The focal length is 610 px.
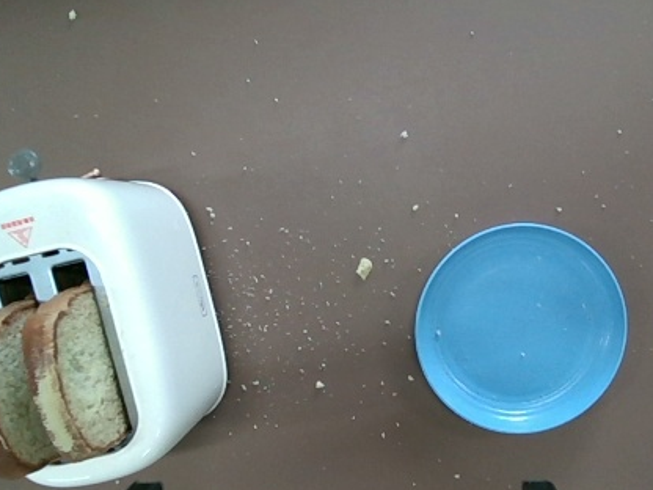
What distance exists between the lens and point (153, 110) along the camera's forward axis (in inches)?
23.41

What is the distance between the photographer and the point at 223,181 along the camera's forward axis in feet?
1.941

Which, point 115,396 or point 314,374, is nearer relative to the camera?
point 115,396

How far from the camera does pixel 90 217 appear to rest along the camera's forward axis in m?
0.440

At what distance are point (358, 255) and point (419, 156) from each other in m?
0.110

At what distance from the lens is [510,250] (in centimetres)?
55.6

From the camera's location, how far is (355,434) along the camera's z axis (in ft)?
1.940

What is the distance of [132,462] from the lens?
1.458ft

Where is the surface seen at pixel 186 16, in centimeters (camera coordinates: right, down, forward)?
(-12.9, -21.3, 58.7)

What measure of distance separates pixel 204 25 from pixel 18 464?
1.313 ft

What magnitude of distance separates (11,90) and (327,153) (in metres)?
0.305

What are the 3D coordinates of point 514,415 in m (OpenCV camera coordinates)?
(0.179, 0.163, 0.561)

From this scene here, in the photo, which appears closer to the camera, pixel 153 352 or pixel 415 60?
pixel 153 352

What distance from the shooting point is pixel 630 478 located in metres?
0.566

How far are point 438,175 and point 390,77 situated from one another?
0.102 meters

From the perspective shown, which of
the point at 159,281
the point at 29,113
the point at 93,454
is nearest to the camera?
the point at 93,454

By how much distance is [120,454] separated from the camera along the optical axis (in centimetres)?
44.4

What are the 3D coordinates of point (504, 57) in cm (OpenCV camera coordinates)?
(16.7, -17.5, 56.0)

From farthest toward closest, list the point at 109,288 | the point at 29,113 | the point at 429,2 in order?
1. the point at 29,113
2. the point at 429,2
3. the point at 109,288

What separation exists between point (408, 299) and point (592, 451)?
0.776ft

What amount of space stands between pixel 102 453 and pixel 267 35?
1.264 ft

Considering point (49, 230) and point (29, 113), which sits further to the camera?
point (29, 113)

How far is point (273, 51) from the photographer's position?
581 millimetres
